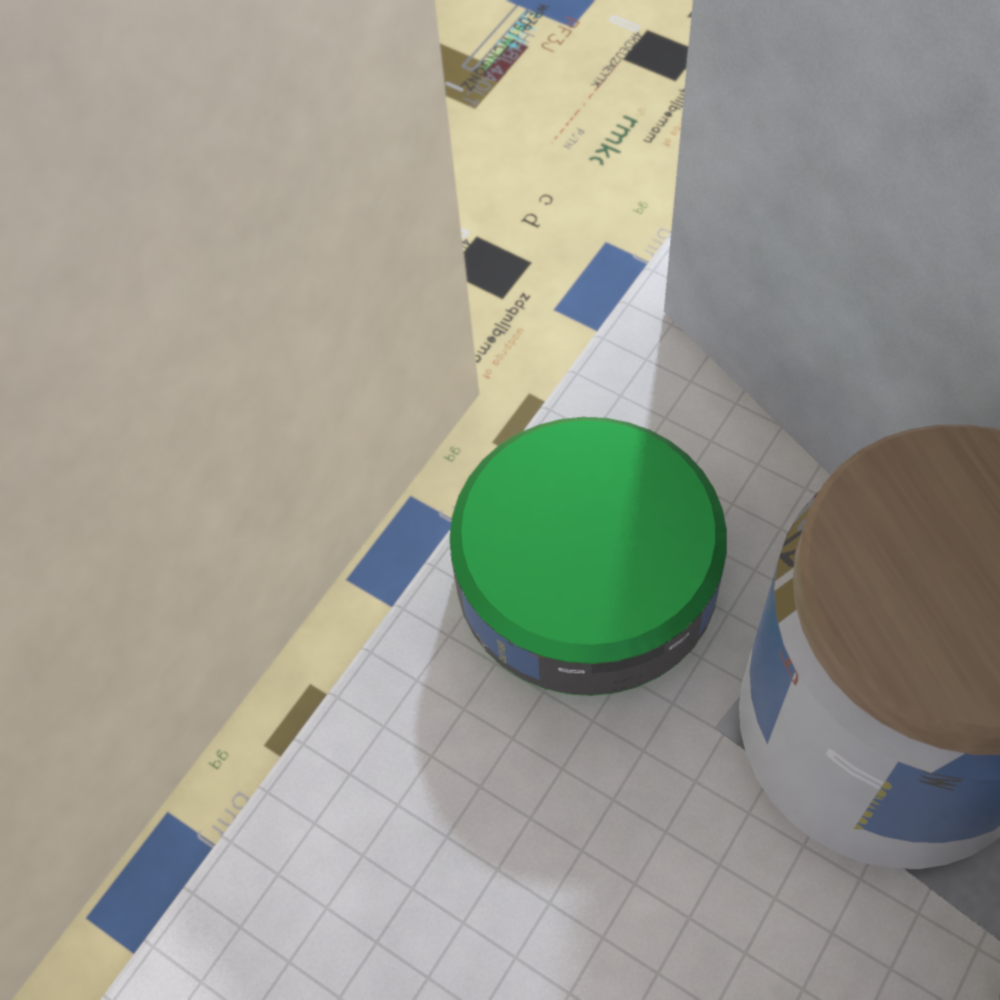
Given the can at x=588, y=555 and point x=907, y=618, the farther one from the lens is the can at x=588, y=555.
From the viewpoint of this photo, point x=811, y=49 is 33.5 cm away.
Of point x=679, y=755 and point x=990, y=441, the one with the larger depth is point x=679, y=755.
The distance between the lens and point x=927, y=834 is 34.9 cm.
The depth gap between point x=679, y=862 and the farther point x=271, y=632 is 69.8 cm.
